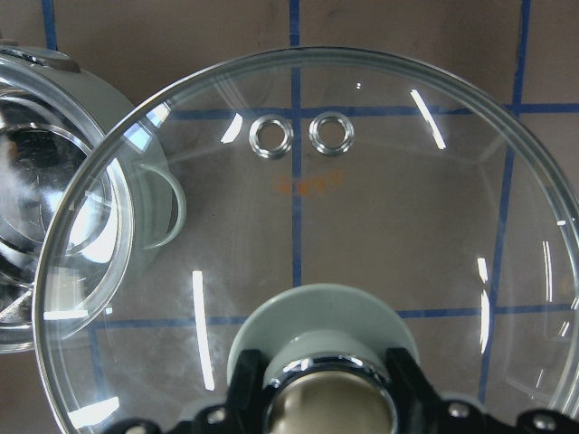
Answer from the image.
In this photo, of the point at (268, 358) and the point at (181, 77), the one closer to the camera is the point at (268, 358).
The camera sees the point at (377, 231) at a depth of 475 mm.
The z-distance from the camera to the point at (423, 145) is 450 mm.
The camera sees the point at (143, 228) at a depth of 349 mm.
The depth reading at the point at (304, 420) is 126 mm.
